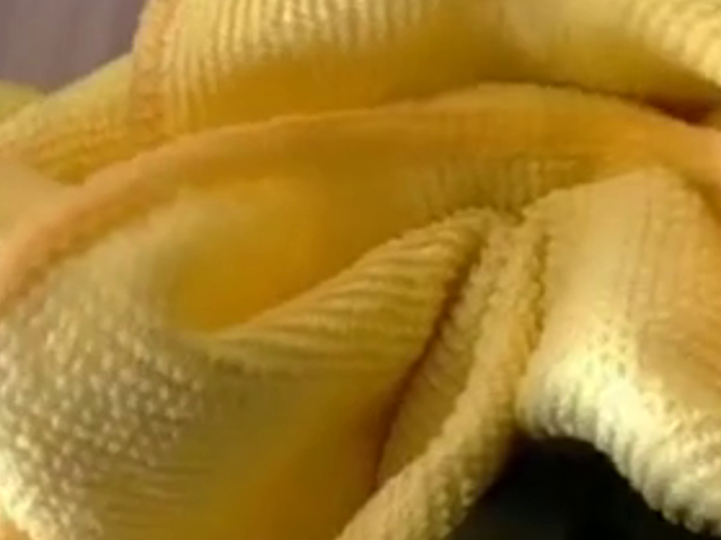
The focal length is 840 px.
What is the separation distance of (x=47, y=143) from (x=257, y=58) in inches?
1.24

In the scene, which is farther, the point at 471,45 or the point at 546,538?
the point at 471,45

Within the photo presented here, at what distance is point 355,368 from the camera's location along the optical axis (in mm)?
88

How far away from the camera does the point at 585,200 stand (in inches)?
3.58

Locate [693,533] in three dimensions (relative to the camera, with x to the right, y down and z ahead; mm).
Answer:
(30, 24, 70)

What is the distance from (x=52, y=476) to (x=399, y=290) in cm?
3.9

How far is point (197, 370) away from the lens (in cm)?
8.4

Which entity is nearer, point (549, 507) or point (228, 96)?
point (549, 507)

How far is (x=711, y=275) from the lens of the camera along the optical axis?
0.257ft

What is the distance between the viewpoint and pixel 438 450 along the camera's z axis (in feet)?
0.27

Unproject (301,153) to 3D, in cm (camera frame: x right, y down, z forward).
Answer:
(-0.6, -1.3, 9.8)

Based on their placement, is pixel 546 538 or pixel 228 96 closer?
pixel 546 538

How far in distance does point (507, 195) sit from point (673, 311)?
0.088 ft

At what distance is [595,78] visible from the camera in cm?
9.3

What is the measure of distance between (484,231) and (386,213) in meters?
0.01

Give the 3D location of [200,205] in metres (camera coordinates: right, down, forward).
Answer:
(-0.017, -0.007, 0.095)

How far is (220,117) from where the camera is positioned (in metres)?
0.10

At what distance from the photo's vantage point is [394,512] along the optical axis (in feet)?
0.25

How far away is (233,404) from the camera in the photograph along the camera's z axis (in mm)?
85

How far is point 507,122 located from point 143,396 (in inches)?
1.91
